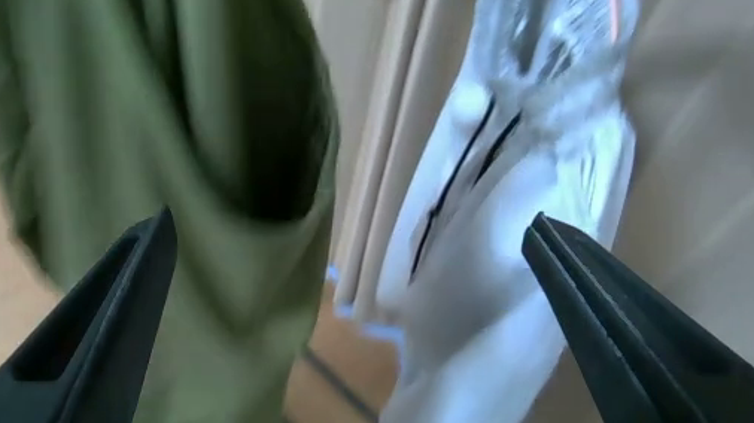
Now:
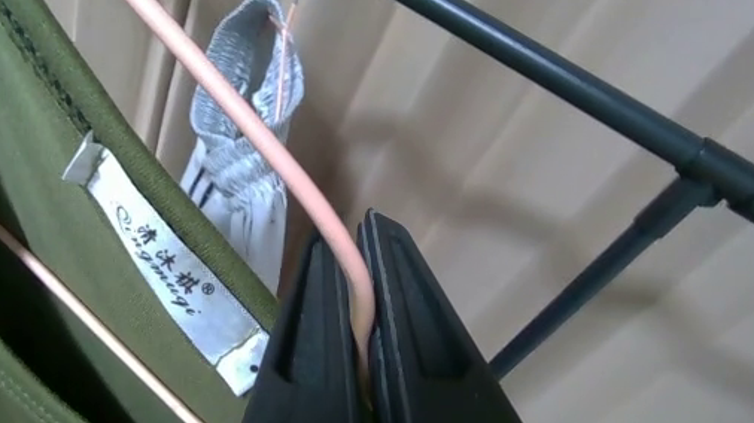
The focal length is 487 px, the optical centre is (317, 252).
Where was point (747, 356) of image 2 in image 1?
out of view
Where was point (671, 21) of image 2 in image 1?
out of view
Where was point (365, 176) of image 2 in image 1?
[664, 121]
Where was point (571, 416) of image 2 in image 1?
out of view
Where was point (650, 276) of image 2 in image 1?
out of view
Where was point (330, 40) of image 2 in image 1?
out of view
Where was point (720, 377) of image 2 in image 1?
out of view
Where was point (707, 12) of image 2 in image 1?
out of view
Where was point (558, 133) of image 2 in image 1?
out of view
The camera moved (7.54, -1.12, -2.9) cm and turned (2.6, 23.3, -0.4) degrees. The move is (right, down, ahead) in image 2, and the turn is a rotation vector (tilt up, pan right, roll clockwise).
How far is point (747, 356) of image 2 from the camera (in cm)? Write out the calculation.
Same point in image 1: out of view, so can't triangulate
Depth ~ 58.2 cm
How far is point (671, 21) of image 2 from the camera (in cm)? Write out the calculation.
Same point in image 1: out of view, so can't triangulate
Depth ~ 44.4 cm
